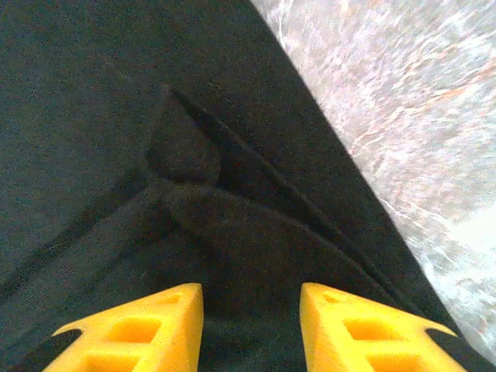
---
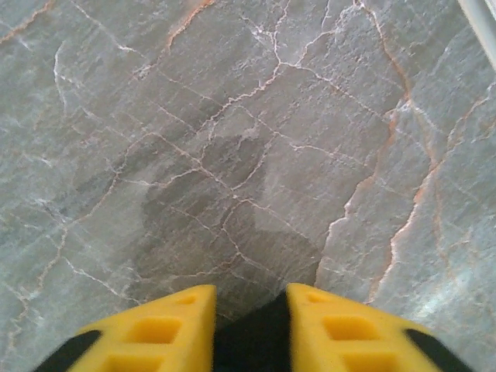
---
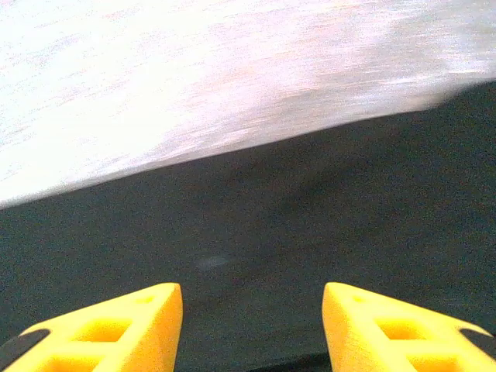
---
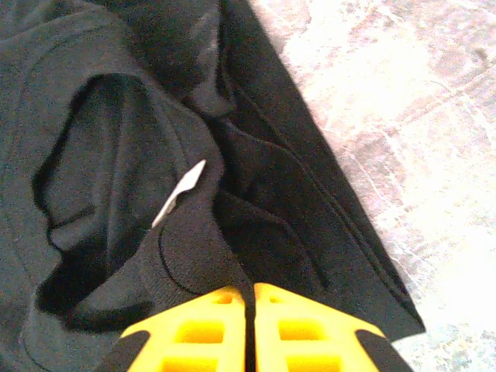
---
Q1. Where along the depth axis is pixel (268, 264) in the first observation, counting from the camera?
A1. 99 millimeters

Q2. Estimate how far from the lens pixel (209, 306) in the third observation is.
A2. 172 millimeters

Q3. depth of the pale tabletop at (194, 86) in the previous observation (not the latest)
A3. 184 millimeters

